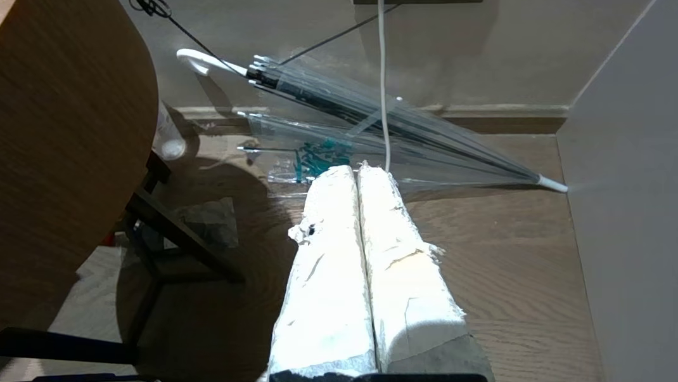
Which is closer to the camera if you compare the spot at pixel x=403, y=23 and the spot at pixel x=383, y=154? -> Pretty sure it's the spot at pixel x=403, y=23.
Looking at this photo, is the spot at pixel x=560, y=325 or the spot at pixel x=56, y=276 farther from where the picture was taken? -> That would be the spot at pixel x=560, y=325.
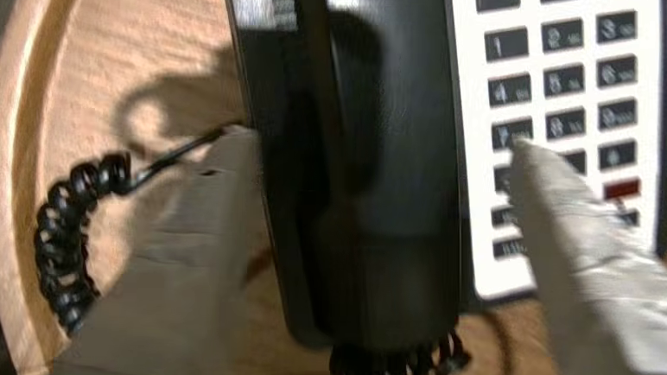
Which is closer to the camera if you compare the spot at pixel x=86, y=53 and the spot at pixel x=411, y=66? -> Pretty sure it's the spot at pixel x=411, y=66.
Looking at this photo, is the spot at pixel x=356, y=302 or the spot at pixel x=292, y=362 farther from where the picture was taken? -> That would be the spot at pixel x=292, y=362.
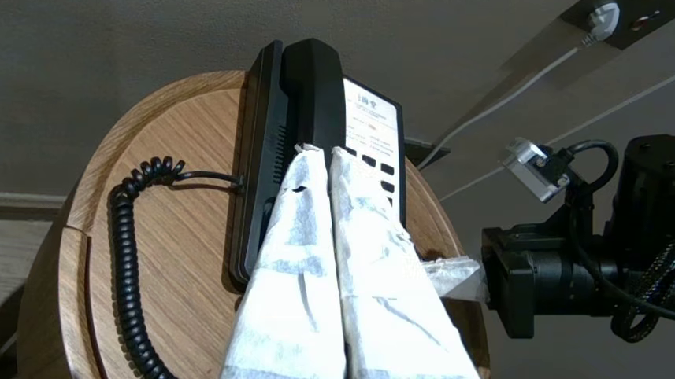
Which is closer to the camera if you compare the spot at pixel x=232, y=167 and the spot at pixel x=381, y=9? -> Pretty sure it's the spot at pixel x=232, y=167.
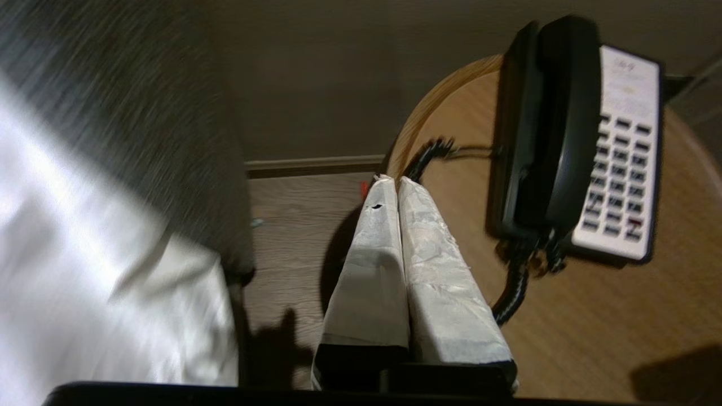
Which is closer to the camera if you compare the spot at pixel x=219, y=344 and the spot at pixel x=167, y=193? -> Pretty sure it's the spot at pixel x=167, y=193.
